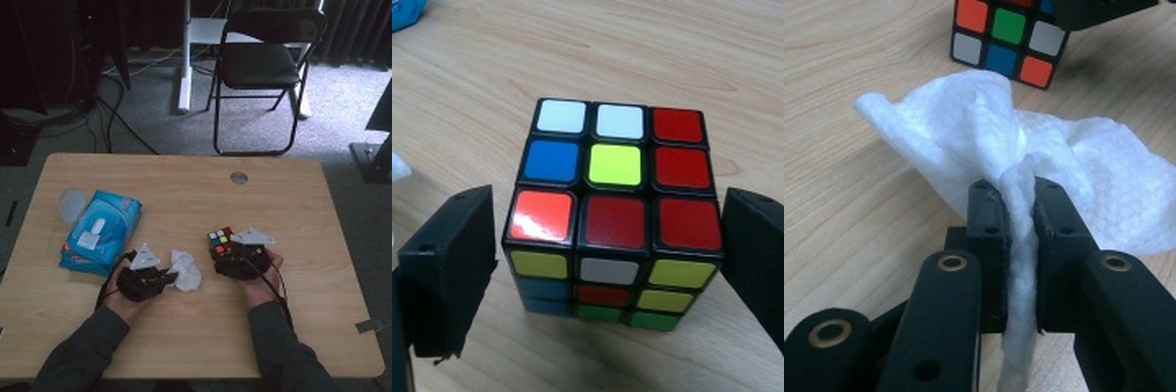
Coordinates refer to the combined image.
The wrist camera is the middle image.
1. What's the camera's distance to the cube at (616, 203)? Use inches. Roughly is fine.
3 in
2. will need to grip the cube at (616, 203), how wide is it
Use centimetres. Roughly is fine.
5 cm
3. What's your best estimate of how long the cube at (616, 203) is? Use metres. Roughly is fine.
0.07 m
